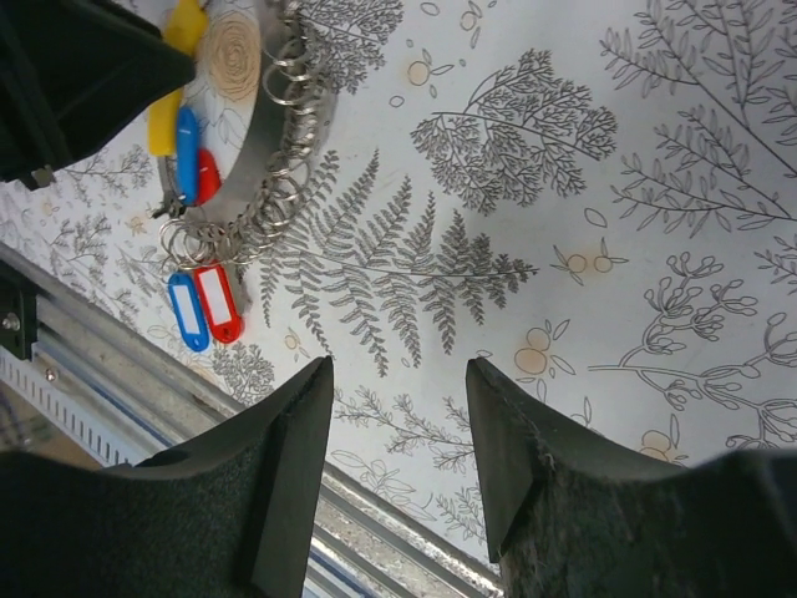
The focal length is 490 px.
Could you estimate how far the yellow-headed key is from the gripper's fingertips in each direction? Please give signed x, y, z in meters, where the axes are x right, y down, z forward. [-0.102, -0.151, 0.080]
